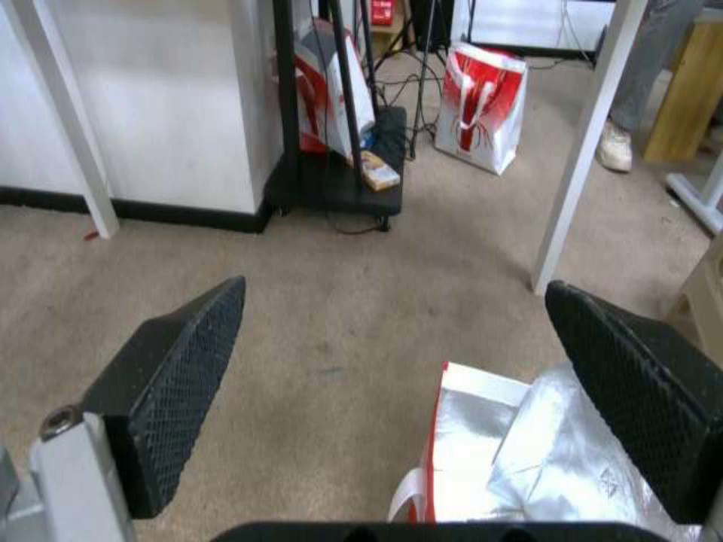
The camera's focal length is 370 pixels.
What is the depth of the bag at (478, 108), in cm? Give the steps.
Real size ≈ 30.2 cm
Endpoints: (441, 102), (521, 115)
Size in pixels = √((521 − 441)² + (115 − 102)²) = 81 px
Distance = focal length × real size / size in pixels = 370 × 30.2 / 81 = 138.0 cm
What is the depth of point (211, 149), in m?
0.987
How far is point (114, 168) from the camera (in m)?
1.045
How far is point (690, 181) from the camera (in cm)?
141.2
